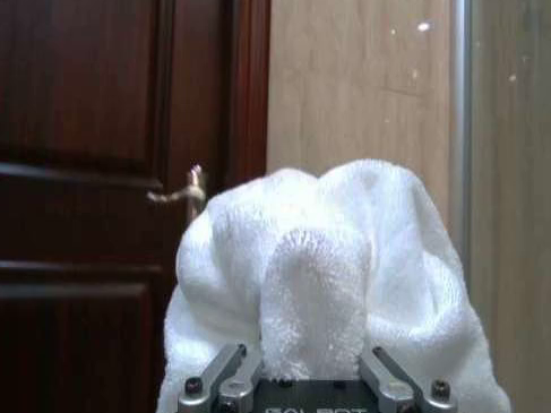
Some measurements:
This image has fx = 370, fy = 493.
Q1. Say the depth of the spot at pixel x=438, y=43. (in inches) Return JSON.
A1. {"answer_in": 37.6}

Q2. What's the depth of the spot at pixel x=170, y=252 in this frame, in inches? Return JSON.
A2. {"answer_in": 31.4}

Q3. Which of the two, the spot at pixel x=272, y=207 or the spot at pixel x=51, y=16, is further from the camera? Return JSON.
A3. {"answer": "spot at pixel x=51, y=16"}

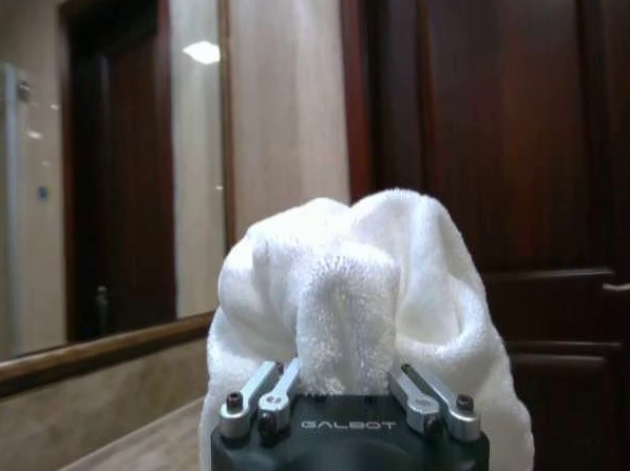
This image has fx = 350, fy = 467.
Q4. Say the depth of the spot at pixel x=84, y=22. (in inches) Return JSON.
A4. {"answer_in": 64.9}

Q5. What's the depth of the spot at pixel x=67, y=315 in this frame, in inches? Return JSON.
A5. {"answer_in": 62.2}

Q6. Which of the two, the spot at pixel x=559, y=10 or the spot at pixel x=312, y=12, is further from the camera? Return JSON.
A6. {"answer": "spot at pixel x=312, y=12"}

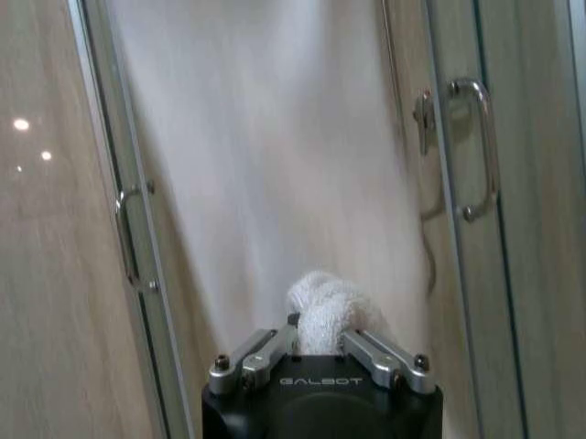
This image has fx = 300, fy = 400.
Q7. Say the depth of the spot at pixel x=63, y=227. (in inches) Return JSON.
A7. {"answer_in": 25.6}

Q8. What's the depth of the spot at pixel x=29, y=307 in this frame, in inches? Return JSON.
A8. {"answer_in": 25.0}

